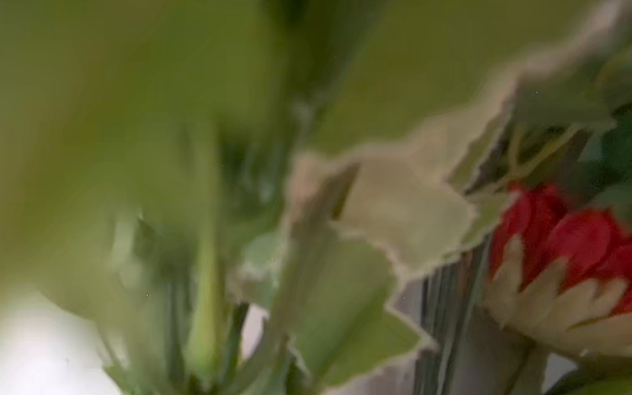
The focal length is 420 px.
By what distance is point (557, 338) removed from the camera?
16.2 centimetres

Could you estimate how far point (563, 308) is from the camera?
0.155 meters

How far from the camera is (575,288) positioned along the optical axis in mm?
152

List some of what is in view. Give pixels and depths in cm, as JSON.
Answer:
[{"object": "red sunflower", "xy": [621, 284], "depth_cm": 14.9}]

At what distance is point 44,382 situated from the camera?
0.465 ft

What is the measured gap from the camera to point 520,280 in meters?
0.161
